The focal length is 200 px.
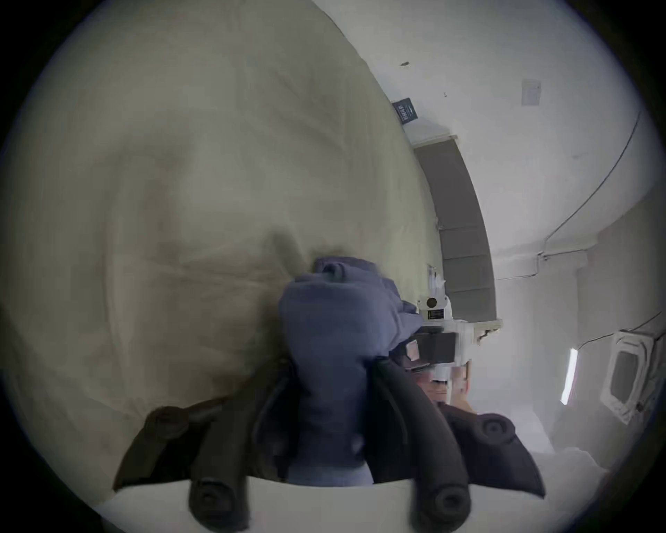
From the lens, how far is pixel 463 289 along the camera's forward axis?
828mm

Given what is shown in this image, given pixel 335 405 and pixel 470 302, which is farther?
pixel 470 302

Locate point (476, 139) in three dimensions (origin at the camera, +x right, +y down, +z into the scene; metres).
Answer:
(1.038, -0.927, 0.971)

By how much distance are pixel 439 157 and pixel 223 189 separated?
1.329 meters

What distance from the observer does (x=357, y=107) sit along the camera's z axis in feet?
0.824

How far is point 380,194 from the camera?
0.885 feet

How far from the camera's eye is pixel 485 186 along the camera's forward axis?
1.493 meters

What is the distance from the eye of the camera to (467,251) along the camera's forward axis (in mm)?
842

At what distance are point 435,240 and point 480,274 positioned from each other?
300 millimetres

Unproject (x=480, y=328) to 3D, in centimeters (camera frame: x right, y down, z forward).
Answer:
(72.1, 29.8, 76.0)

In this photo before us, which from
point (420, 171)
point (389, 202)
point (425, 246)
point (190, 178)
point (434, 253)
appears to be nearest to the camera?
point (190, 178)

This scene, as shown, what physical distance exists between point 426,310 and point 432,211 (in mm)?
814

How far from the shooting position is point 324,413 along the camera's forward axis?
7.1cm

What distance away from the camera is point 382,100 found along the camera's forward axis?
52.3 centimetres

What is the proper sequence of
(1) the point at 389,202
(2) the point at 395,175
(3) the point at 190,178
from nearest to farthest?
(3) the point at 190,178 → (1) the point at 389,202 → (2) the point at 395,175

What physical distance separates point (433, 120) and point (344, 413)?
4.729ft

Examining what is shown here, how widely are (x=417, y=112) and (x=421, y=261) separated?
102.2 centimetres

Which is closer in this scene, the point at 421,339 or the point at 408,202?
the point at 421,339

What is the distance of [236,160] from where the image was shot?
8.0 cm

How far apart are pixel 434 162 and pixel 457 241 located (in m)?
0.528

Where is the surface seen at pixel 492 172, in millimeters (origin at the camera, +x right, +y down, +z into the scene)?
(1445, -866, 1269)

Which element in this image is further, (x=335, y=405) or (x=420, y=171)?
(x=420, y=171)

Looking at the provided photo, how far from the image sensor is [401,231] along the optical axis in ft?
1.146
